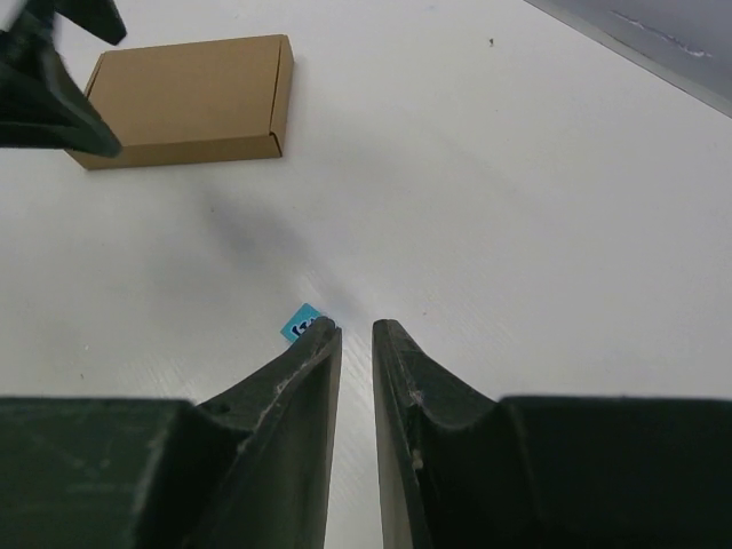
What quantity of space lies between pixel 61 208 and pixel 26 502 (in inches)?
18.85

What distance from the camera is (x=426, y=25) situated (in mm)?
477

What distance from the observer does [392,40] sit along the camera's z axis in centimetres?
47.3

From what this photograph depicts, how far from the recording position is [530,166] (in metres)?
0.39

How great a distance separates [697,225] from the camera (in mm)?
348

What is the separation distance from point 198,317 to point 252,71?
242mm

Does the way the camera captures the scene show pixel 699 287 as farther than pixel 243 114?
No

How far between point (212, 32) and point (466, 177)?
0.35 metres

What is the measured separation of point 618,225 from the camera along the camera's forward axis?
35.4cm

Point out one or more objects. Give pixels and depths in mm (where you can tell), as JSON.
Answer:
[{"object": "box", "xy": [189, 96], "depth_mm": 427}, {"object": "cube", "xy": [299, 323]}]

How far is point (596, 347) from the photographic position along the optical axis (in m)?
0.32

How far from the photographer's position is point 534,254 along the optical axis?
0.35 metres

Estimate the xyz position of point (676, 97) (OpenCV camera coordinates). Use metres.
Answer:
(0.285, -0.157, 0.403)

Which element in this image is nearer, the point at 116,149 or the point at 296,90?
the point at 116,149

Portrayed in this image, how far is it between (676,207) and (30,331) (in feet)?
1.76

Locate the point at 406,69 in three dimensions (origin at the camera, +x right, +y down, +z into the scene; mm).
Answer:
(44, -204, 452)

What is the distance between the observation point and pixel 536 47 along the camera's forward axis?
446 millimetres

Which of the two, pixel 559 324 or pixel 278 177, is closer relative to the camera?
pixel 559 324
